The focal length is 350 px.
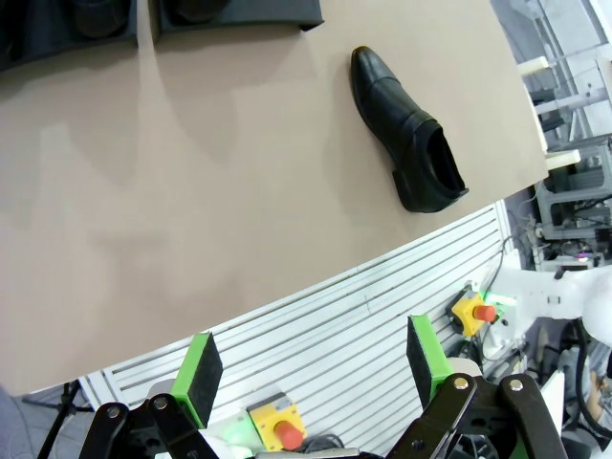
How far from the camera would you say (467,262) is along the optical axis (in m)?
0.789

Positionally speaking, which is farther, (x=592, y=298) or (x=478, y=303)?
(x=478, y=303)

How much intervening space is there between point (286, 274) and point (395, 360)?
39.1cm

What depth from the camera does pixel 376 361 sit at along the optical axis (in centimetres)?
66.8

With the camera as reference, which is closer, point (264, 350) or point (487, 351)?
point (264, 350)

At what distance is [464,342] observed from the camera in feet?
2.479

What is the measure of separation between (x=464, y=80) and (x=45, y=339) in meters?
0.826

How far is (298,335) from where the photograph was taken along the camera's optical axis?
59.6 cm

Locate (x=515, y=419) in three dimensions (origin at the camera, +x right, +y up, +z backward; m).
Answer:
(0.059, -0.052, -0.077)

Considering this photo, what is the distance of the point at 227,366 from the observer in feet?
1.768

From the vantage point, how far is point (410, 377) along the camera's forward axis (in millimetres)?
709

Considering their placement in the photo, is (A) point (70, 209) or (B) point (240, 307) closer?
(A) point (70, 209)

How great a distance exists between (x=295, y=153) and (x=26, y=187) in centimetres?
34.5

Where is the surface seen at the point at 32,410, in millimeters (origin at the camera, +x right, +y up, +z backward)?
(-1051, -670, -899)

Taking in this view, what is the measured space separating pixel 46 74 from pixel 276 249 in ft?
1.239

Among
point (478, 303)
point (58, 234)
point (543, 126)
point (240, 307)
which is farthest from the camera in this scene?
point (543, 126)

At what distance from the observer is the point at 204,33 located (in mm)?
395

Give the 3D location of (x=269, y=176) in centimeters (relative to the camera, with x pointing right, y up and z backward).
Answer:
(-4.8, 7.5, -43.3)

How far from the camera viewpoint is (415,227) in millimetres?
539

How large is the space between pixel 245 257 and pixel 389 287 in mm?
368

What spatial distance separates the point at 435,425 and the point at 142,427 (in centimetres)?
8.9

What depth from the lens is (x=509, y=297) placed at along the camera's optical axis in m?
0.742

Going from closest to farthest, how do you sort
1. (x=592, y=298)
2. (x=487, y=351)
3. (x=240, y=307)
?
(x=240, y=307) → (x=592, y=298) → (x=487, y=351)
